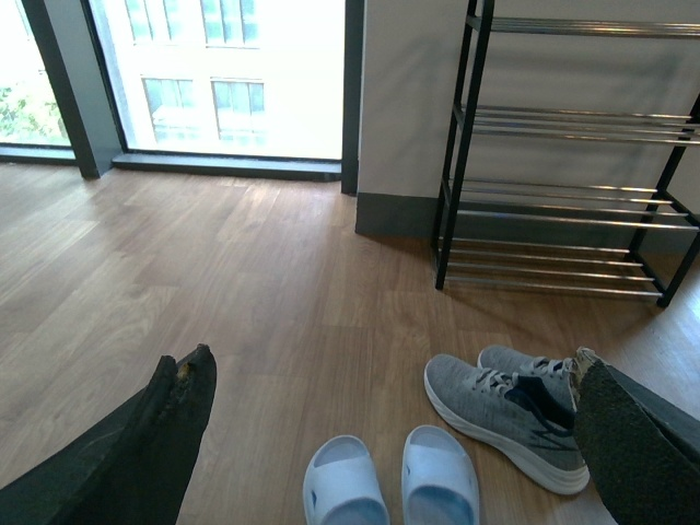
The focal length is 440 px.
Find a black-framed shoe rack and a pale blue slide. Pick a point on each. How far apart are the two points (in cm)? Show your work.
Black-framed shoe rack: at (616, 268), depth ≈ 101.1 cm
Pale blue slide: at (439, 476), depth ≈ 51.3 cm
Offset in the image plane ≈ 57.1 cm
Depth offset = 101.1 - 51.3 = 49.8 cm
Distance = √(offset in the image plane² + depth offset²) = √(57.1² + 49.8²) = 75.8 cm
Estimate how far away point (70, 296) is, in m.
0.92
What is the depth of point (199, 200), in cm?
133.1
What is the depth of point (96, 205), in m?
1.30
